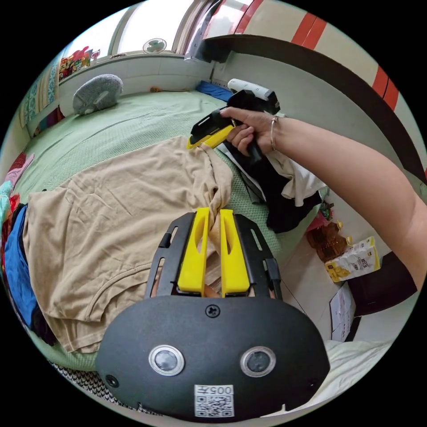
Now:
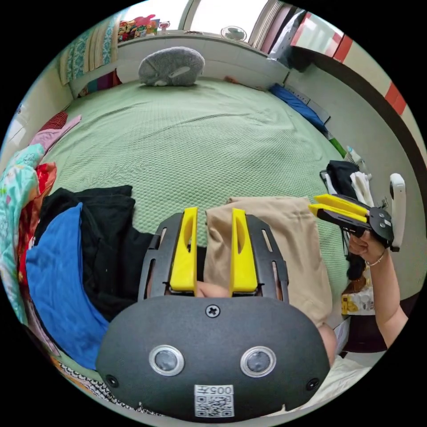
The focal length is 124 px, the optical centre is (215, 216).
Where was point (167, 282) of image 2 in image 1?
on the gripper
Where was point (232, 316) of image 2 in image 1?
on the gripper
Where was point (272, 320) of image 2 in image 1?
on the gripper
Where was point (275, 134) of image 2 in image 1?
[162, 120]
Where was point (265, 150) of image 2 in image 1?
[138, 134]
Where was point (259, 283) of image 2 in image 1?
on the gripper
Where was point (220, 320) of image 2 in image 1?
on the gripper
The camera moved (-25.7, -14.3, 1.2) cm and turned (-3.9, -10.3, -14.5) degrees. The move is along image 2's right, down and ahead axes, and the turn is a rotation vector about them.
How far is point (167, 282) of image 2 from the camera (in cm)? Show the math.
In image 1: it moves with the camera, so can't triangulate
Depth by eye ≈ 6.2 cm
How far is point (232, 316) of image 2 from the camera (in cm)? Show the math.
In image 1: it moves with the camera, so can't triangulate
Depth by eye ≈ 4.4 cm
